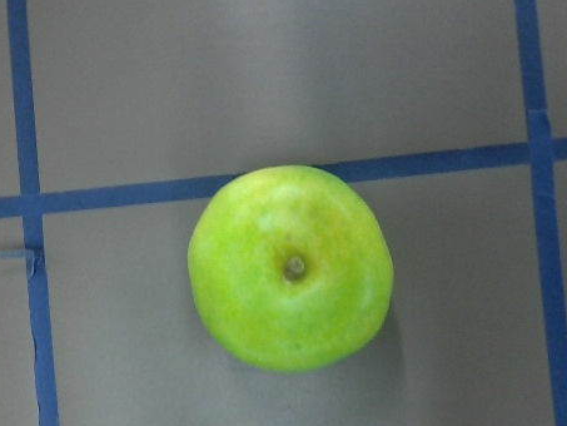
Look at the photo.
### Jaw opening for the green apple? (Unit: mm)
76 mm

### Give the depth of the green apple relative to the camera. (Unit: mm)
211 mm

